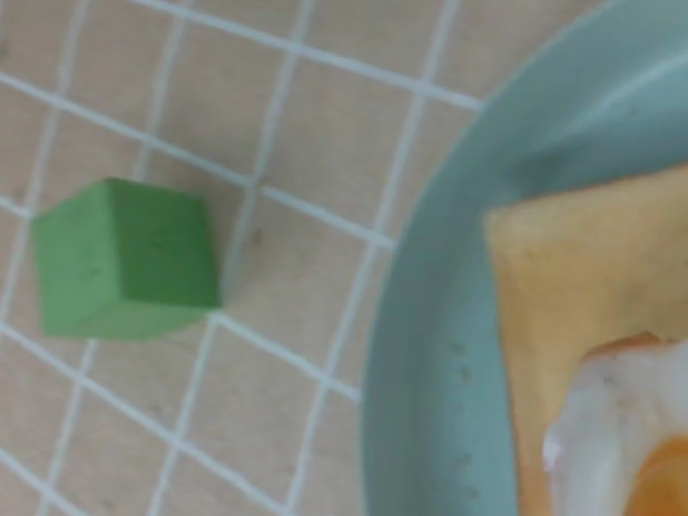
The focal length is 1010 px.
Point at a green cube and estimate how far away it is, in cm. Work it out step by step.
Position in the image: (124, 243)
Edge pixels: (36, 271), (212, 247)
Span in pixels = √((212 - 36)² + (271 - 247)²) = 178 px
Real span ≈ 4.9 cm
Depth = focal length · real span / span in pixels = 1010 · 4.9 / 178 = 27.8 cm
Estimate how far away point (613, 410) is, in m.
0.154
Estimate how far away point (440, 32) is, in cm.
25.3
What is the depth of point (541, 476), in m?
0.208
